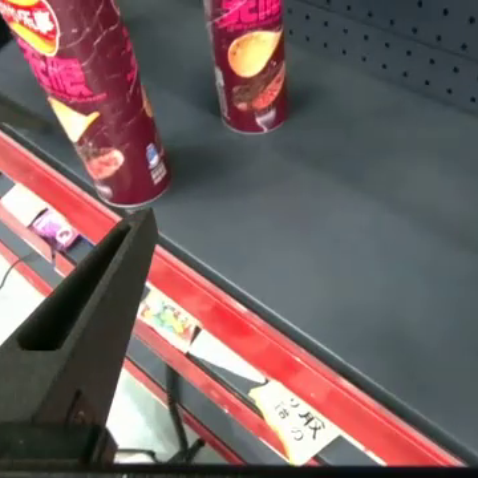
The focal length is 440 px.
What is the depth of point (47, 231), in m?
0.85
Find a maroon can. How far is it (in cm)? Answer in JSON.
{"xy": [69, 32], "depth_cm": 24.1}
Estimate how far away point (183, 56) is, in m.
0.49
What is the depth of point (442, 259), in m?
0.32
